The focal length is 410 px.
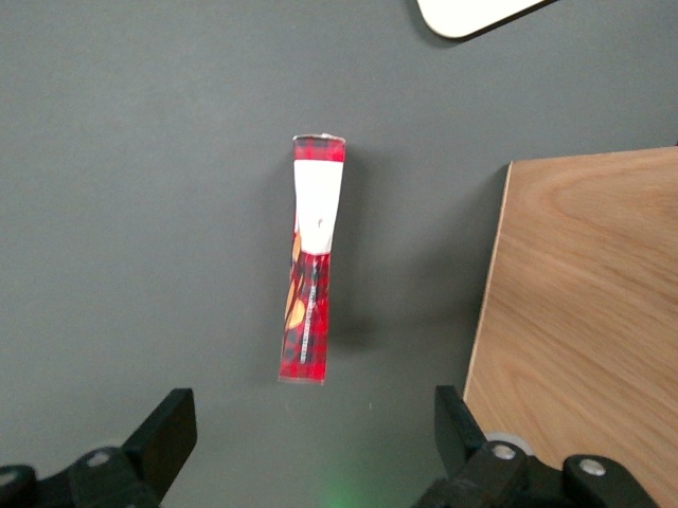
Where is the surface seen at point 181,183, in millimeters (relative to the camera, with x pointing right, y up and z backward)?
(-163, 77, -416)

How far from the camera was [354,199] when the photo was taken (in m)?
0.427

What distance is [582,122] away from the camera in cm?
41.9

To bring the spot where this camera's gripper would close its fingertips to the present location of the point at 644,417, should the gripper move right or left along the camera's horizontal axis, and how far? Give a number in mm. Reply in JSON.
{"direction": "right", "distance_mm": 172}

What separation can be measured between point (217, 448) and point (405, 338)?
0.258 m

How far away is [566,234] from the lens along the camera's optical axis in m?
0.305

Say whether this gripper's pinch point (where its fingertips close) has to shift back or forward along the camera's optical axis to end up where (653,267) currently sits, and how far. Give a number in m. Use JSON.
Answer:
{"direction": "forward", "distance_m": 0.059}

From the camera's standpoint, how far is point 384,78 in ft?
1.317

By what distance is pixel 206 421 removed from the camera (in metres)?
0.476

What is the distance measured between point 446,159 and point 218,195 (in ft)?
0.775

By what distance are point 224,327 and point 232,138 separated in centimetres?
20.2

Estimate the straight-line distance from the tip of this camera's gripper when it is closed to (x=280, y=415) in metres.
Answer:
0.345

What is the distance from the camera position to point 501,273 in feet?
1.333

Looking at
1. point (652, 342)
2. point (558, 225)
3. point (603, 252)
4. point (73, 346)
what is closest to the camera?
point (652, 342)

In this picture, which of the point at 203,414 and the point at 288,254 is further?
the point at 203,414

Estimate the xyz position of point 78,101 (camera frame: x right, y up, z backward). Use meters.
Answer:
(-0.254, 0.154, -0.395)

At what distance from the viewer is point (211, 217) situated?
425 millimetres

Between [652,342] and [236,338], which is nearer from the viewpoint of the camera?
[652,342]

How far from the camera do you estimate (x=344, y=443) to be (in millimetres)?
490

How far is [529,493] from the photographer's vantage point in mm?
97

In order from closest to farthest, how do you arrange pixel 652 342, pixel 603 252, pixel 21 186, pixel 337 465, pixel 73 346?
pixel 652 342
pixel 603 252
pixel 21 186
pixel 73 346
pixel 337 465

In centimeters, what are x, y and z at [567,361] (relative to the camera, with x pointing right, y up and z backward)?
(15.7, -7.1, -28.5)

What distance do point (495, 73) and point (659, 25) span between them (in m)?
0.165

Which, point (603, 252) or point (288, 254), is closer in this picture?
point (603, 252)

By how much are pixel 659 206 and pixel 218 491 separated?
527mm

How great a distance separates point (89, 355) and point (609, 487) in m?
0.499

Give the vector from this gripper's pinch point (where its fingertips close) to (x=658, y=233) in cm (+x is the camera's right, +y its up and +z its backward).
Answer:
(18.4, 6.7, -5.9)
